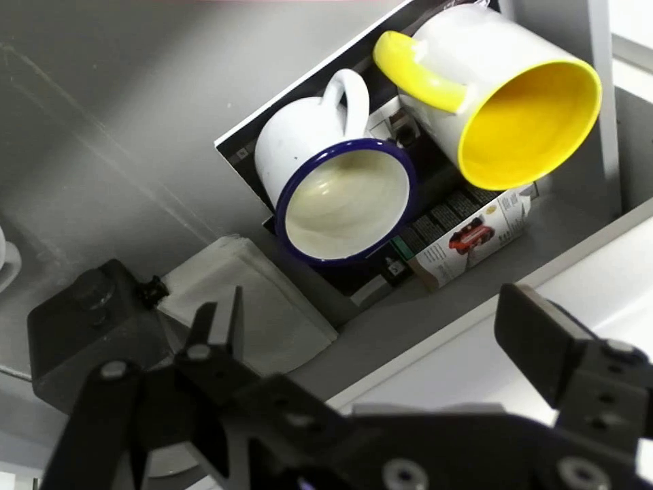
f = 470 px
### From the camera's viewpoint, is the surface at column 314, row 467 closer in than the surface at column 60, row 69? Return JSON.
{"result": true}

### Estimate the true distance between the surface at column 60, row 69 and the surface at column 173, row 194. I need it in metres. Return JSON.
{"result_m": 0.110}

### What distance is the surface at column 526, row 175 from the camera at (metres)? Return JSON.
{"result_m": 0.304}

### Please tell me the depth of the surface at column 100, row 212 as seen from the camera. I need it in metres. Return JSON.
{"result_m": 0.316}

